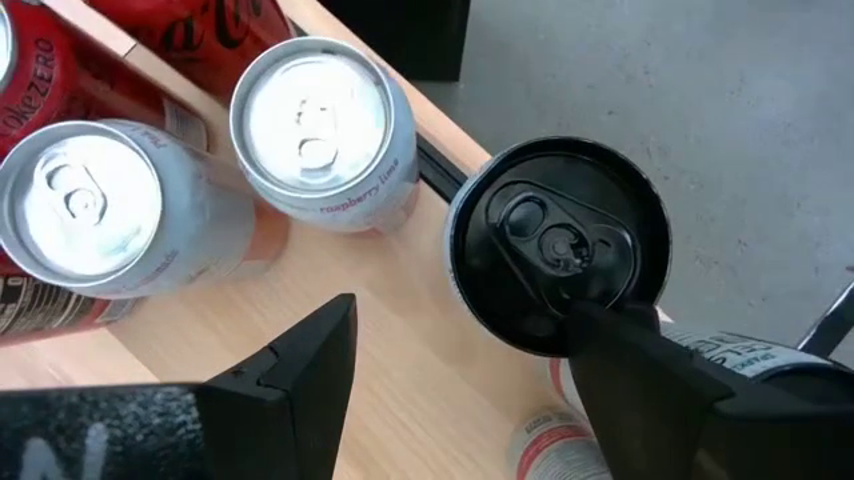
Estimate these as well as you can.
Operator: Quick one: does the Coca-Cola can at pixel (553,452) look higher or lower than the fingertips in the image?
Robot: In the image, the Coca-Cola can at pixel (553,452) appears lower than the fingertips.
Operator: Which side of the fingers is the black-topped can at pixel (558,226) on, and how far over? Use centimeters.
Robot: Probably 2.2 cm to the right.
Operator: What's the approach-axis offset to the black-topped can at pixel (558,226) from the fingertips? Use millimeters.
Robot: I'd say 11 mm.
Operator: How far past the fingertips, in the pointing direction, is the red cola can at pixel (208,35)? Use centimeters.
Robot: 9.8 cm in the pointing direction.
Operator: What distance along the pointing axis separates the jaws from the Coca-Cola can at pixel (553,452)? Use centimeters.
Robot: 5.8 cm forward.
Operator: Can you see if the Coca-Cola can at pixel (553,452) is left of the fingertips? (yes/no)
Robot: no
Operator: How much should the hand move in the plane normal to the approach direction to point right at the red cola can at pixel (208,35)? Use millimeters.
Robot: It's 104 mm to the left and 75 mm up.
